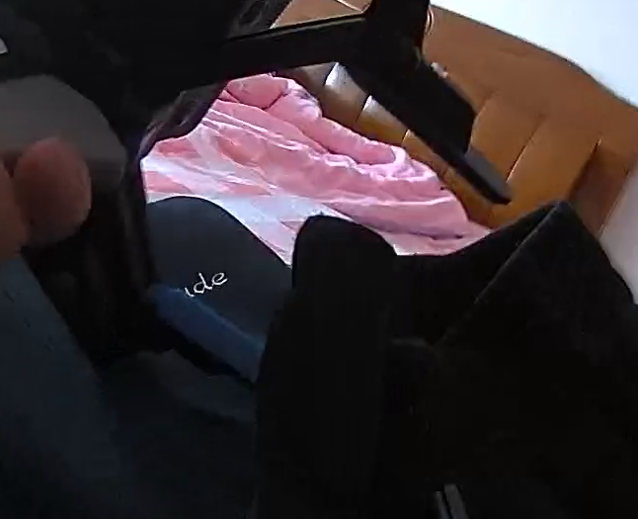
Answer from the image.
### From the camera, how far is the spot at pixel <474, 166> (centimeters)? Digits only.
16.6

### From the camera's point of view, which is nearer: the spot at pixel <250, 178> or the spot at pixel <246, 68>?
spot at pixel <246, 68>

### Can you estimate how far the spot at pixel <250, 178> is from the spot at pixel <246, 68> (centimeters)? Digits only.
54.2

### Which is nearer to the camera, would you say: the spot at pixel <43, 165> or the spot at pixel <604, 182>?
spot at pixel <43, 165>

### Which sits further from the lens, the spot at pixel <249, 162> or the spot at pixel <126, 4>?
spot at pixel <249, 162>

